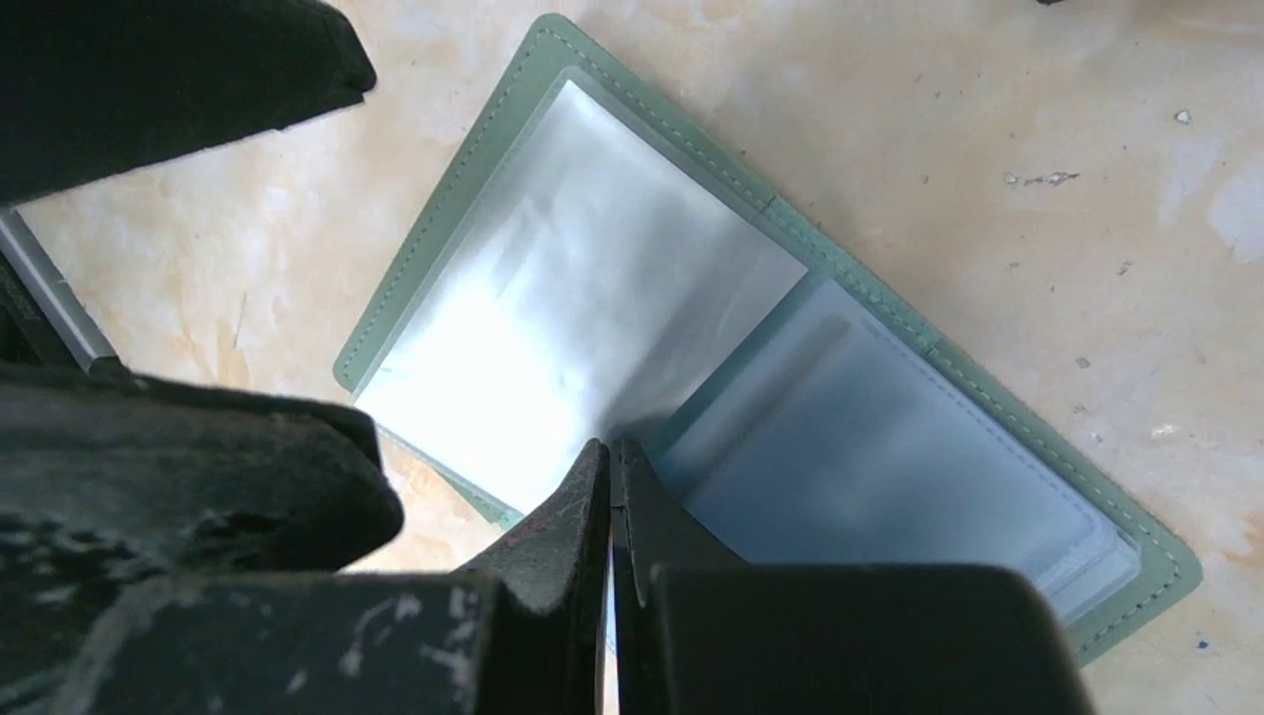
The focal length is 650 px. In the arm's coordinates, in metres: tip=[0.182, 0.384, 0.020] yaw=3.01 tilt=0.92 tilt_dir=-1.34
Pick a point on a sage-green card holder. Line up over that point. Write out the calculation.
Sage-green card holder: at (616, 298)
Spot straight below the gripper: (628, 446)
Gap right in the image: about 0.001 m
Gap up in the image: about 0.034 m
Image right, in the arm's axes = (cos(yaw), sin(yaw)) = (cos(3.01), sin(3.01)) = (-0.991, 0.131)
Image up, in the arm's axes = (-sin(yaw), cos(yaw)) = (-0.131, -0.991)
Move = gap right * image right + gap up * image up = 0.001 * (-0.991, 0.131) + 0.034 * (-0.131, -0.991) = (-0.005, -0.034) m
New position = tip + move = (0.182, 0.384) + (-0.005, -0.034) = (0.177, 0.350) m
Length of the move = sqrt((-0.005)^2 + (-0.034)^2) = 0.034 m
Lined up before moving (within 0.02 m)? 0.034 >= 0.02, so no
